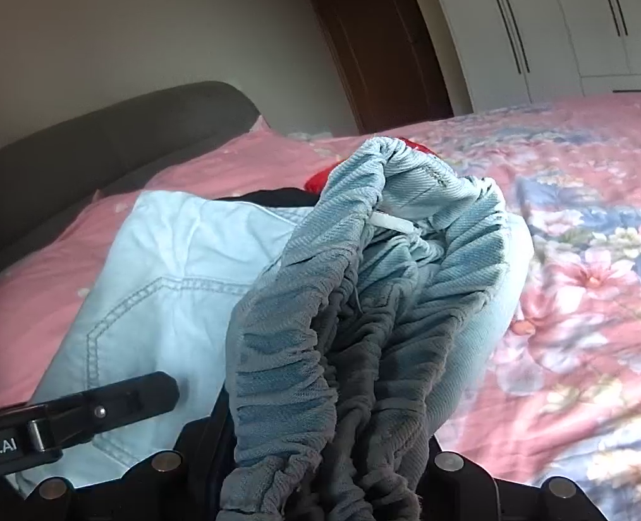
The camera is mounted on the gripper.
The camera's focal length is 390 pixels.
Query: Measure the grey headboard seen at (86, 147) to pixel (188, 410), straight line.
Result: Around 1188 millimetres, point to point.
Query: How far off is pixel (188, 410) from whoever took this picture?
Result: Its depth is about 155 millimetres.
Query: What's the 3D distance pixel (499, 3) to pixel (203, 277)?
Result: Straight line: 2545 millimetres.
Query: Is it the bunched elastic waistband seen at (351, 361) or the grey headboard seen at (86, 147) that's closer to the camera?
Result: The nearer one is the bunched elastic waistband.
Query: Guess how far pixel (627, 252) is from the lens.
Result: Roughly 350 millimetres from the viewpoint.
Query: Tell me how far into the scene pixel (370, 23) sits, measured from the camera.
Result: I'd say 3030 millimetres.
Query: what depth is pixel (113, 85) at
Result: It's 1346 millimetres away.
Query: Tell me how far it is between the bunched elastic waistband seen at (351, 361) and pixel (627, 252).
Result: Straight line: 435 millimetres.
